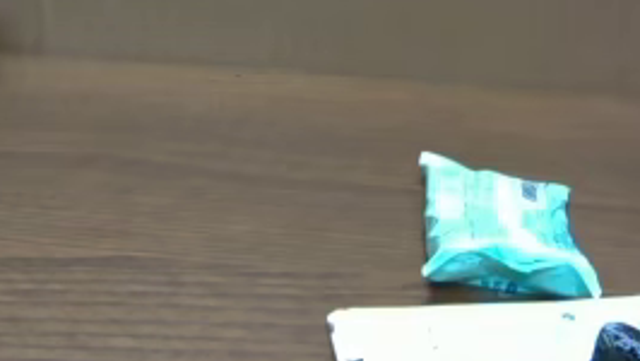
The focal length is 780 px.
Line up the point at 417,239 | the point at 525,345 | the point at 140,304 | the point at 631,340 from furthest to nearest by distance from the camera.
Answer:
the point at 417,239 > the point at 140,304 > the point at 525,345 > the point at 631,340

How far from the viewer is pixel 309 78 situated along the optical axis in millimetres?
624

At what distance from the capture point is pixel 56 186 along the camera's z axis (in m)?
0.458

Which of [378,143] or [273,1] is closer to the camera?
[378,143]

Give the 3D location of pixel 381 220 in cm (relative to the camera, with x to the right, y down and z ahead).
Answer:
(3.3, 2.2, 46.9)

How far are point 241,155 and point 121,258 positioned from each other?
130 mm

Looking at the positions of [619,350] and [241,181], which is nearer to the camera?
[619,350]

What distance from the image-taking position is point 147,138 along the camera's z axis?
0.518 meters

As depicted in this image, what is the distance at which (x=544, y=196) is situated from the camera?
475mm

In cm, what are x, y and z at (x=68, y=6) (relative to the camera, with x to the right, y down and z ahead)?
(-20.4, -14.1, 60.4)

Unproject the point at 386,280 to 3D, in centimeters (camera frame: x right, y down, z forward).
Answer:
(3.2, 5.0, 42.1)

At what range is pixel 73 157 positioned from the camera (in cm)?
48.6

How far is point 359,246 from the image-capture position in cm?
44.3

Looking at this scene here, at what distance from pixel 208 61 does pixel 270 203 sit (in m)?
0.206

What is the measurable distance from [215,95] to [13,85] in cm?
15.4

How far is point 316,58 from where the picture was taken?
2.087 ft

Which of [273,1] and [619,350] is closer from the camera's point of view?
[619,350]

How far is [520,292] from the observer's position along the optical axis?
0.422 meters

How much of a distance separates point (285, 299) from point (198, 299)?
43 millimetres

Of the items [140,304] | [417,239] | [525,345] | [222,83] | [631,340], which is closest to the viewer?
[631,340]

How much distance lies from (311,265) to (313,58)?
257 millimetres

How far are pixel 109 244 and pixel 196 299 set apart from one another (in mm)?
63

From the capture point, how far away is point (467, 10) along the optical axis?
618 millimetres
